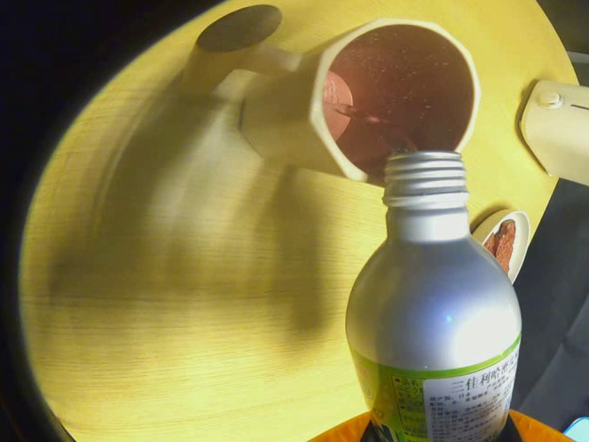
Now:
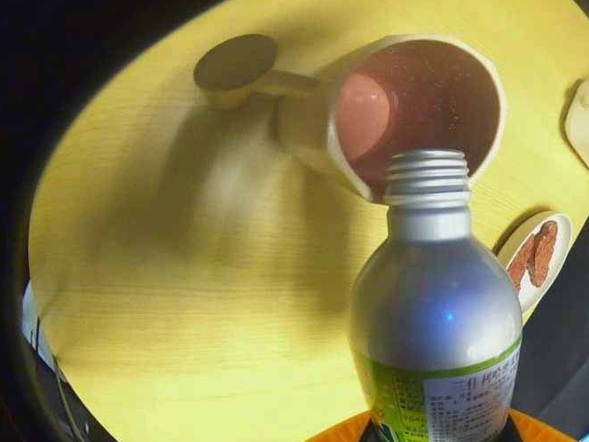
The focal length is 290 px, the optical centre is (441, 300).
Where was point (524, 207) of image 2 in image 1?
[483, 206]
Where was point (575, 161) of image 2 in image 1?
[529, 159]
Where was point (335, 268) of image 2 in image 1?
[307, 273]
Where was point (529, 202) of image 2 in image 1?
[487, 202]
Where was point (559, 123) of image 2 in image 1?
[515, 123]
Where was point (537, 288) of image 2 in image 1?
hidden
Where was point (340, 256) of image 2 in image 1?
[310, 259]
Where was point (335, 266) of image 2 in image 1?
[307, 271]
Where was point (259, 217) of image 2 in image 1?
[229, 219]
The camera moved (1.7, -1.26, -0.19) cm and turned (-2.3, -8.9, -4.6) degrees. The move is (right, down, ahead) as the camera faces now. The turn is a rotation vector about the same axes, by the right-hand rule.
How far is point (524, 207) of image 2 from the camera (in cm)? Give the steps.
Same point in image 1: (483, 206)
Lens distortion: too large to triangulate
Depth by eye: about 37.3 cm
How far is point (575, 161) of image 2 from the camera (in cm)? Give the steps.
Same point in image 1: (529, 159)
Lens distortion: too large to triangulate
Depth by eye: about 38.8 cm
